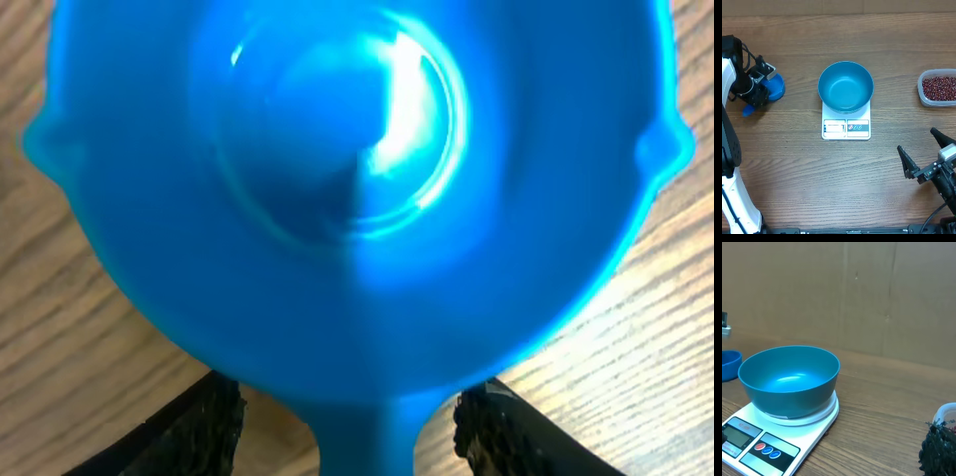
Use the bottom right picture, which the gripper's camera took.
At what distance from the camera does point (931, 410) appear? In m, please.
Maybe 0.418 metres.

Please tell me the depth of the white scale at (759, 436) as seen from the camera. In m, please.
Approximately 0.313 metres.

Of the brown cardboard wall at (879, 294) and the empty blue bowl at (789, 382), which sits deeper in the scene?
The brown cardboard wall is further.

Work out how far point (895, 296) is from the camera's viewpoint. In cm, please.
Maybe 57.9 centimetres.

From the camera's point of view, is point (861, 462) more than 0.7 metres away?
Nope.

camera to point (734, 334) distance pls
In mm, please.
It's 819 millimetres away.

